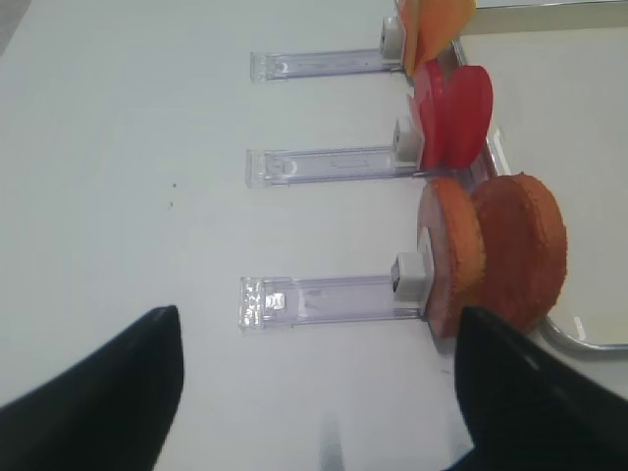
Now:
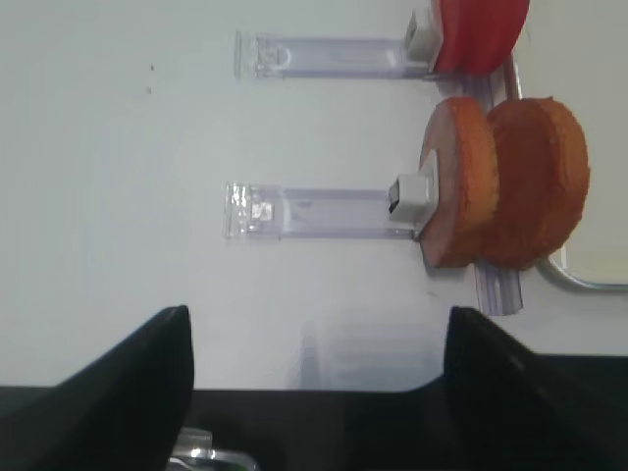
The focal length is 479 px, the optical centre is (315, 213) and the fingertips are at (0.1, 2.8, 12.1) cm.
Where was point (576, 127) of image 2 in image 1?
[547, 193]
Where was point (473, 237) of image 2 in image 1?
[469, 297]
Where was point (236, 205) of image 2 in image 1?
[251, 297]
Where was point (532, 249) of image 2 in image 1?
[528, 308]
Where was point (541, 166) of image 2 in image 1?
[521, 229]
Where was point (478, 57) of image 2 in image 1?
[456, 151]
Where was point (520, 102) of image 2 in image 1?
[496, 180]
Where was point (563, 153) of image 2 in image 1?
[538, 214]
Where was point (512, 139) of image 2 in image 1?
[494, 212]
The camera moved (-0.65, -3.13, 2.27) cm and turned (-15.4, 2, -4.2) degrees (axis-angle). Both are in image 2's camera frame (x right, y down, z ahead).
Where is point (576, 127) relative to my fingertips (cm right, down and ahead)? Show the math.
Match in image 1: (547, 193)
Lens distortion: small
Corrected for the turn = (547, 193) rotated by (15.4, -2, 4.2) degrees = (542, 78)
Parallax in y = 78 - 127 = -49 px
Pixels from centre = 78 - 213 = -135 px
Depth = (focal length · move down - pixels from centre · move ahead) / parallax = (479 · (-3.13) - (-135) · 2.27) / (-49) = (-1499.27 - (-306.45)) / (-49) = -1192.82 / (-49) = 24.3 cm
Right of the camera ≈ 13.1 cm
Down from the camera ≈ -4.3 cm
Offset = (right, down, depth) - fingertips = (13.1, -4.3, 24.3) - (0.1, 2.8, 12.1) = (13.0, -7.1, 12.2) cm
Between the fingers? no
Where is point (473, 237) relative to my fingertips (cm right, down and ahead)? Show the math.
Match in image 1: (469, 297)
Lens distortion: small
Corrected for the turn = (469, 297) rotated by (15.4, -2, 4.2) degrees = (447, 177)
Parallax in y = 177 - 237 = -60 px
Pixels from centre = 177 - 213 = -36 px
Depth = (focal length · move down - pixels from centre · move ahead) / parallax = (479 · (-3.13) - (-36) · 2.27) / (-60) = (-1499.27 - (-81.72)) / (-60) = -1417.55 / (-60) = 23.6 cm
Right of the camera = (x - centre x) · depth / focal length = (473 - 315) · 23.6 / 479 = 7.8 cm
Down from the camera = (y - centre y) · depth / focal length = (237 - 213) · 23.6 / 479 = 1.2 cm
Offset = (right, down, depth) - fingertips = (7.8, 1.2, 23.6) - (0.1, 2.8, 12.1) = (7.7, -1.6, 11.5) cm
Between the fingers? no
